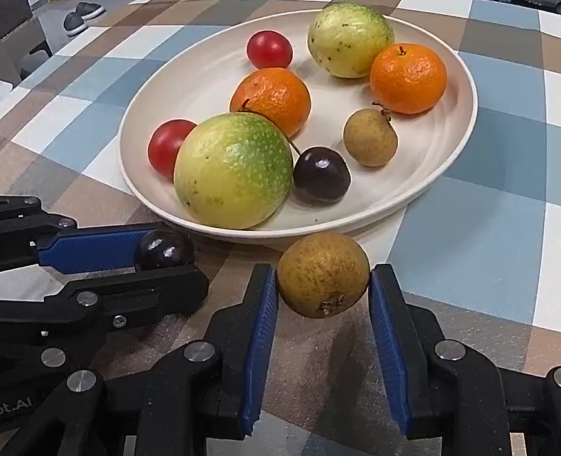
Between the surface at [417, 51] and the brown longan @ [324, 275], the one lying at greater depth is the surface at [417, 51].
Between the surface at [540, 91] and the surface at [235, 52], the one lying at greater depth is the surface at [235, 52].
Between the surface at [49, 8] and the surface at [32, 333], the one lying at greater depth is the surface at [49, 8].
Judging by eye, the surface at [301, 341] is 147mm from the camera.
A string stretched from the brown longan @ [324, 275] to the surface at [235, 52] would measure 208mm.
